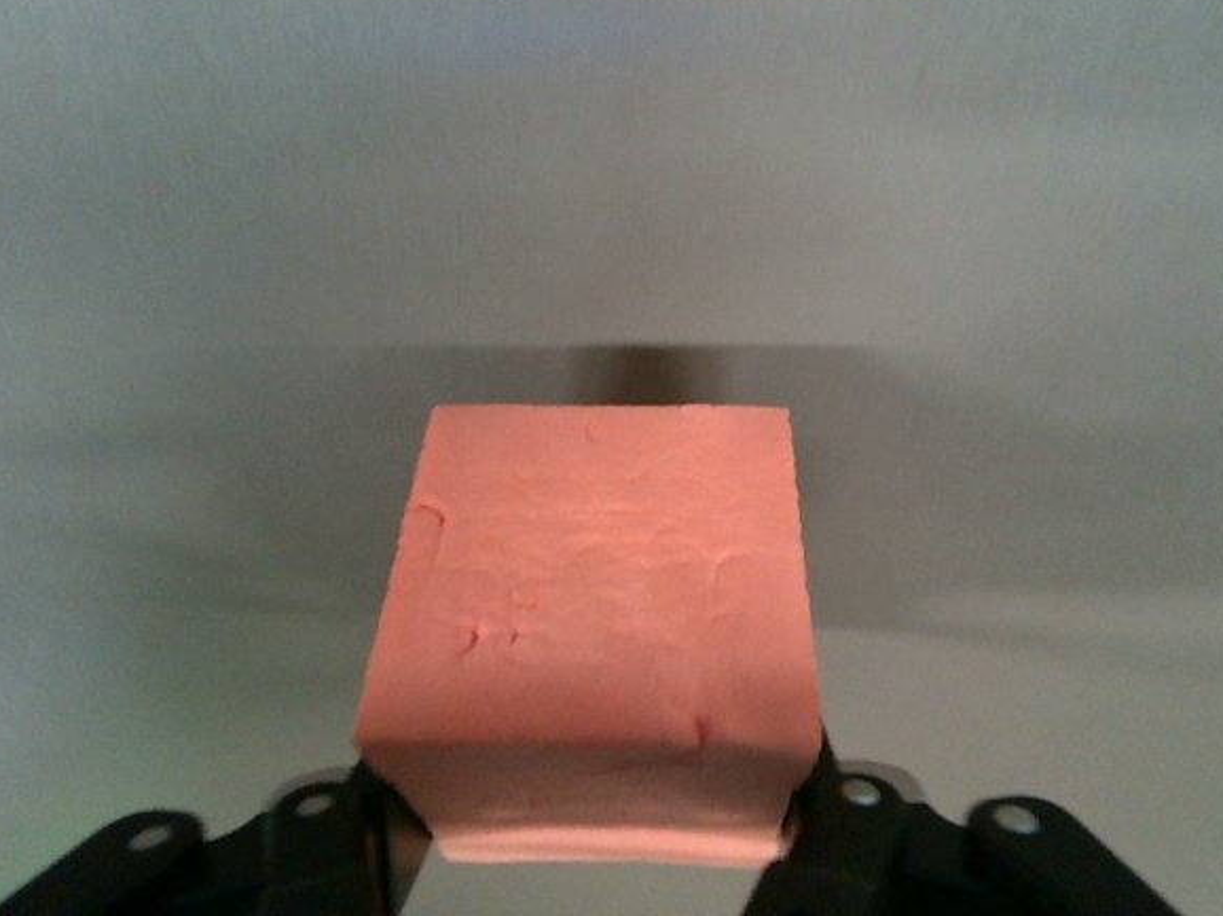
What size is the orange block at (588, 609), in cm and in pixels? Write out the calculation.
Physical size ≈ 7.6 cm
Edge pixels: (588, 407), (588, 857)
Apparent size = 857 − 407 = 450 px
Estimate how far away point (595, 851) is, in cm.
13.7
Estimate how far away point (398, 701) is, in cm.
11.1
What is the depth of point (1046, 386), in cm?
17.5
